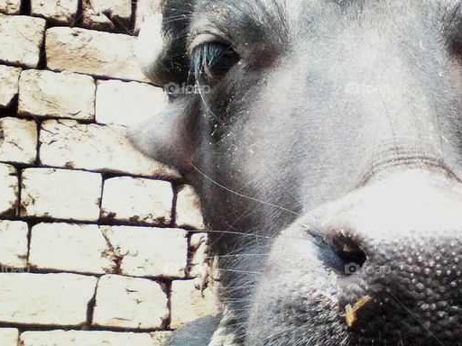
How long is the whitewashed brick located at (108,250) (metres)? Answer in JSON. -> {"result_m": 0.22}
